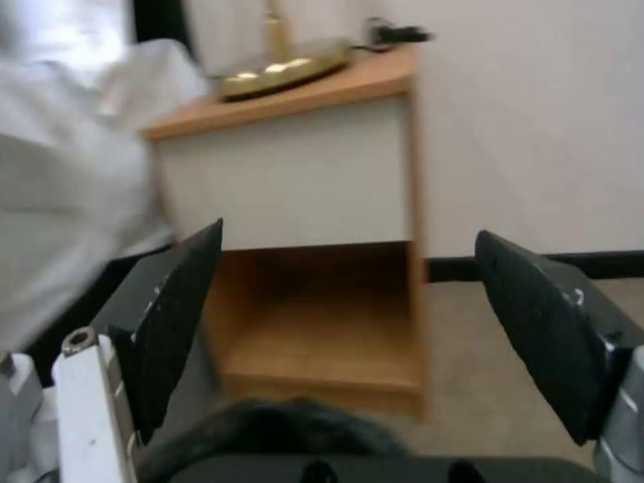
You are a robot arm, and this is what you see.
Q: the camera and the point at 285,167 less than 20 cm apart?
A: Nope
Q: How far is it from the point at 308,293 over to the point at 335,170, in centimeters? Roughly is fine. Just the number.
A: 39
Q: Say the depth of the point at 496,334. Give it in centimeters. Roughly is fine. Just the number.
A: 67
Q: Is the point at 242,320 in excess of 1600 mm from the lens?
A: Nope
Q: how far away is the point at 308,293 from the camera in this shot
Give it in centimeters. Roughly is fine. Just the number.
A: 78
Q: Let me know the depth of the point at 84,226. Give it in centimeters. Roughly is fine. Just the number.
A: 36
